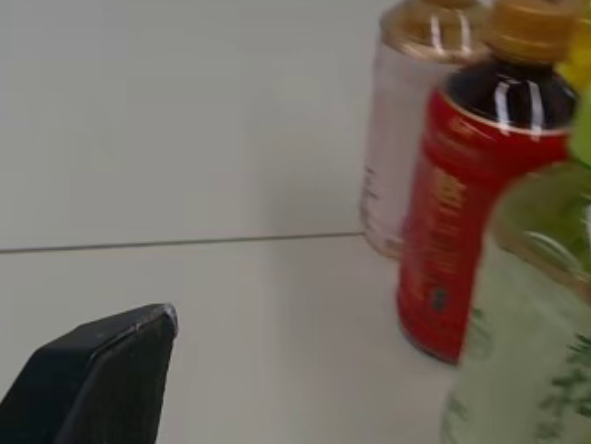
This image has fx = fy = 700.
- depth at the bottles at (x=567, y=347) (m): 0.195
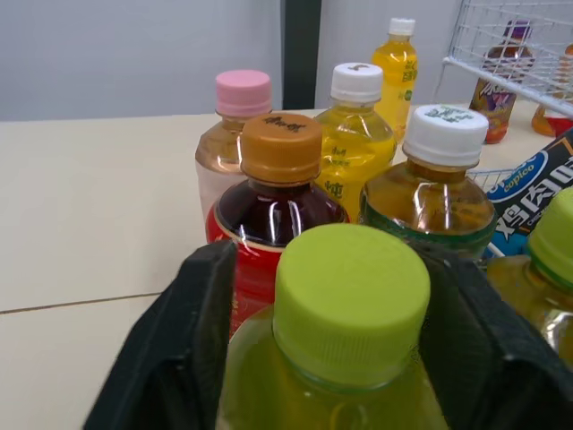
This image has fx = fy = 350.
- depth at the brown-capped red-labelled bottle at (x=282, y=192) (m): 0.141
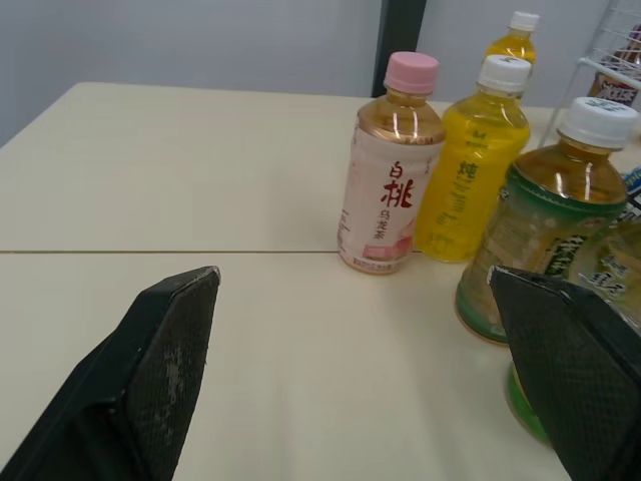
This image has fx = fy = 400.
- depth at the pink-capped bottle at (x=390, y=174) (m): 0.257
